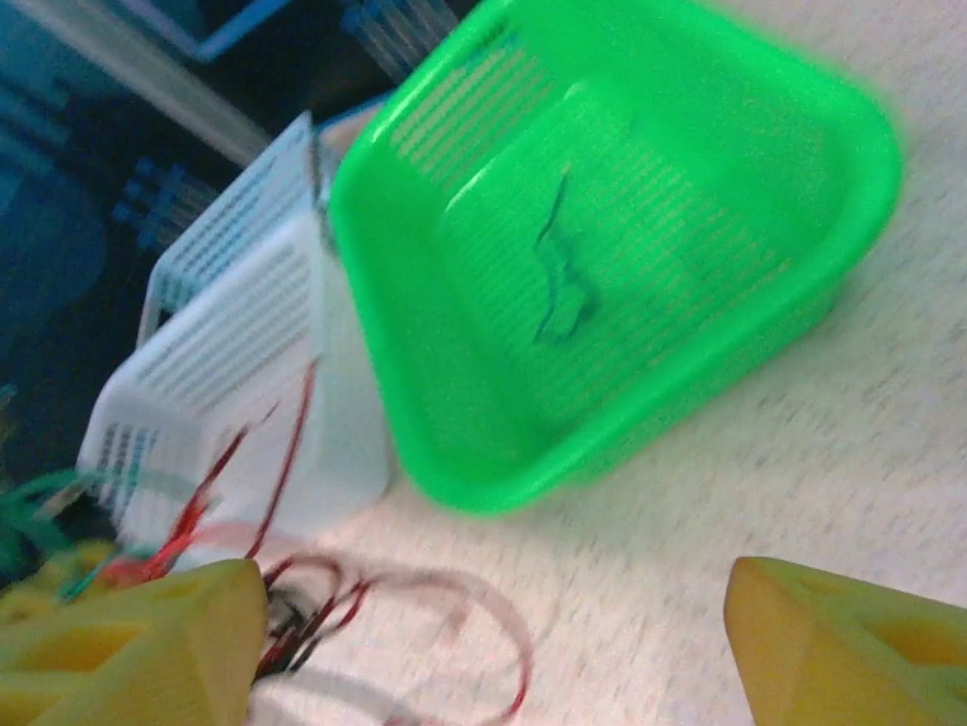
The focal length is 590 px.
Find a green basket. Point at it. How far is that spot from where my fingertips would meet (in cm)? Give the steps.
Where the fingertips would meet: at (494, 589), depth: about 9.3 cm
Green basket: at (612, 197), depth: about 42.2 cm
Forward = object depth - fingertip depth = 42.2 - 9.3 = 32.9 cm
Right of the fingertips: about 8.9 cm
Down from the fingertips: about -15.7 cm
Total distance = sqrt(forward^2 + right^2 + down^2) = sqrt(32.9^2 + 8.9^2 + (-15.7)^2) = 37.5 cm
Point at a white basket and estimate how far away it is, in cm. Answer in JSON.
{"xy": [253, 286], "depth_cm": 53.5}
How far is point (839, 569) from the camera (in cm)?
25.8
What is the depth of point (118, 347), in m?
0.78
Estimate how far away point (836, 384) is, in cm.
28.8
